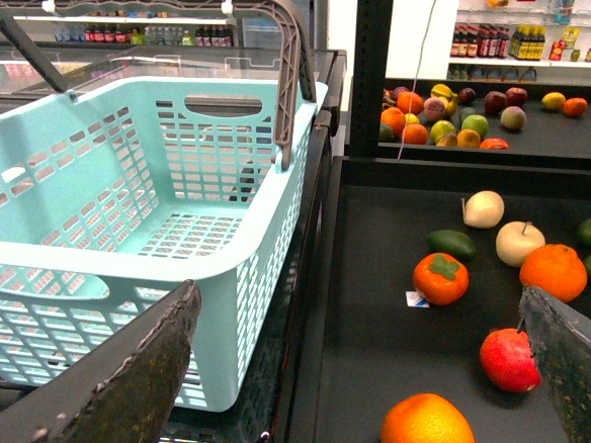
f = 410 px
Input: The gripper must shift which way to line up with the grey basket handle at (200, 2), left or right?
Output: left
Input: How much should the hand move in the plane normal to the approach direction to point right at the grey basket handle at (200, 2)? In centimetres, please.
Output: left 9.7, then up 5.6
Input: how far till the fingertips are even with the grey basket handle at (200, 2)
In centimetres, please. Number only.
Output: 25.1
